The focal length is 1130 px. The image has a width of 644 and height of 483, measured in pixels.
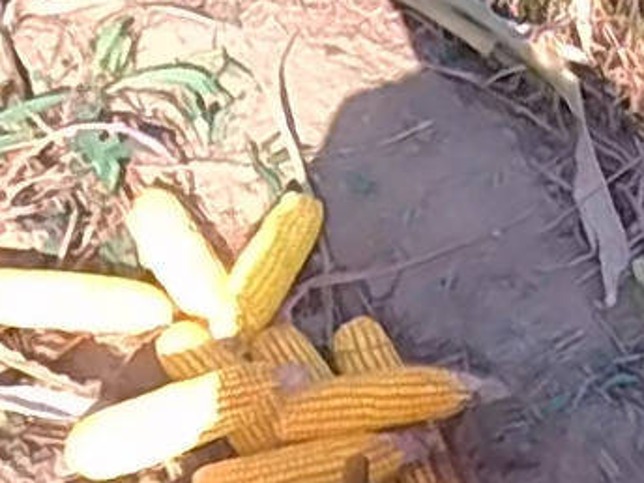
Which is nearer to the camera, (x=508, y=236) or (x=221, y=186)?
(x=508, y=236)

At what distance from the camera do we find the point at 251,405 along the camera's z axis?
932 mm

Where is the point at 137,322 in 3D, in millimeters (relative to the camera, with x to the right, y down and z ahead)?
(-175, 78, 1114)

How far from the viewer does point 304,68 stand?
4.312 feet

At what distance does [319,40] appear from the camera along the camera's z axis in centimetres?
139.2

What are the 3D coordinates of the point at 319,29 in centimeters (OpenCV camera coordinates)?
(-0.4, -26.6, 141.6)

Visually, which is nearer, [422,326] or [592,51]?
[422,326]

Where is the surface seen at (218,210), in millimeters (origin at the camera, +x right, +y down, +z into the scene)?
(-107, -32, 1199)

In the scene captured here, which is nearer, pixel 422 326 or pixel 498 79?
pixel 422 326

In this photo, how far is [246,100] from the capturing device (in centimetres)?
126.9

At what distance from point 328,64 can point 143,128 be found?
228mm

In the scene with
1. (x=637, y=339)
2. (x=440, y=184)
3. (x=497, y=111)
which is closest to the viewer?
(x=637, y=339)

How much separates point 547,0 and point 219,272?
0.581 m

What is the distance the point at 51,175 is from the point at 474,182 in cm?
44.9

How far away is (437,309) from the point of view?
1.056 meters

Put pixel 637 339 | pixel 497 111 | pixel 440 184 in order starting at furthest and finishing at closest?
pixel 497 111
pixel 440 184
pixel 637 339

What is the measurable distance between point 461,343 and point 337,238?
0.569ft

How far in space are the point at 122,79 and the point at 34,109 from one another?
0.344 feet

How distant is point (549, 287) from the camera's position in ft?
3.455

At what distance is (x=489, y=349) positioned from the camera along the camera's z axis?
1020mm

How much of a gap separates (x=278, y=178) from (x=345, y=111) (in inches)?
4.63

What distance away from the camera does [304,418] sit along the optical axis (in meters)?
0.931

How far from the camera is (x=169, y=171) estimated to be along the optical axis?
3.974ft
